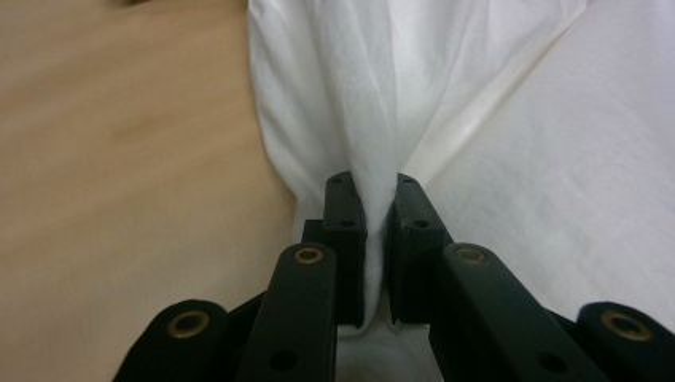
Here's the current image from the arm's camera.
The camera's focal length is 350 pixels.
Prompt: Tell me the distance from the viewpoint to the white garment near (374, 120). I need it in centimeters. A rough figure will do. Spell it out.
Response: eleven centimetres

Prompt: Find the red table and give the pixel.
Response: red table not found

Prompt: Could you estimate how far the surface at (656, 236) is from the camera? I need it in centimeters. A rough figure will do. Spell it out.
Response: twelve centimetres

